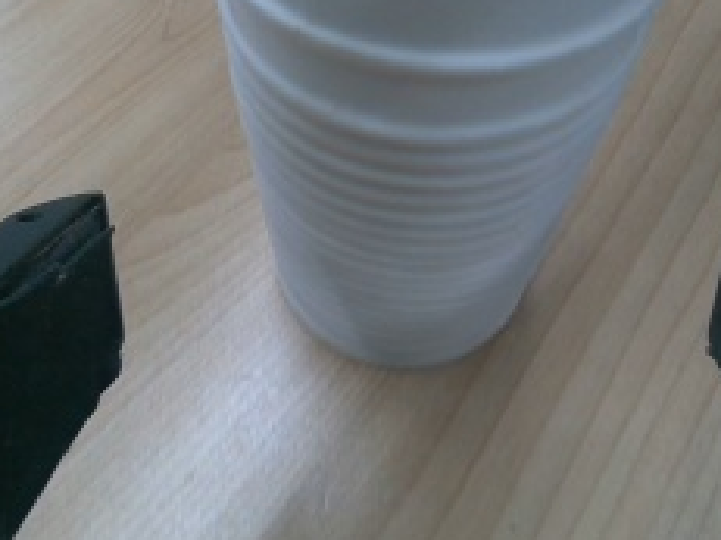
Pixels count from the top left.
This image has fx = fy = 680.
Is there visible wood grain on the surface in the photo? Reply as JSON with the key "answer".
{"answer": "yes"}
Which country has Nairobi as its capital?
Kenya
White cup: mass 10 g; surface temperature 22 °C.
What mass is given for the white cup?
10 g
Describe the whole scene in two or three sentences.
A white ribbed cup, narrower towards its base, stands on a light wood-grain surface. Dark gripper fingers show at the left and right edges of the photo. The picture is slightly blurry, and the top of the cup is out of view.
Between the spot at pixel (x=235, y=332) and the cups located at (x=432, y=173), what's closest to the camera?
the cups located at (x=432, y=173)
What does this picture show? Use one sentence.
It shows a white, ridged cup standing on a wooden-looking surface between the dark fingers of a gripper.
